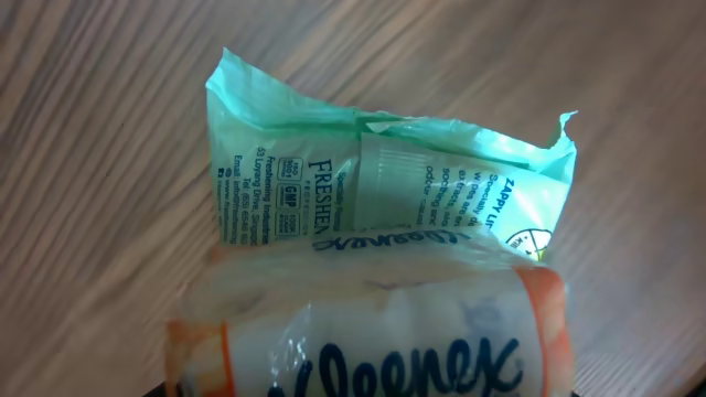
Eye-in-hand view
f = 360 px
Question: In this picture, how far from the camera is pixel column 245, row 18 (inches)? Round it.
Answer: 7 in.

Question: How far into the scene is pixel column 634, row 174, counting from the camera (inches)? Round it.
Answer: 9 in.

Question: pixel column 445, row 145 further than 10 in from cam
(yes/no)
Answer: No.

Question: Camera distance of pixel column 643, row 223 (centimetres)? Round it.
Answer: 23 cm.

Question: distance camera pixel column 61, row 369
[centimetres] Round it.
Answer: 21 cm.

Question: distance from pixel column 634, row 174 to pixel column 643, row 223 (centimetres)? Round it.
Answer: 3 cm.

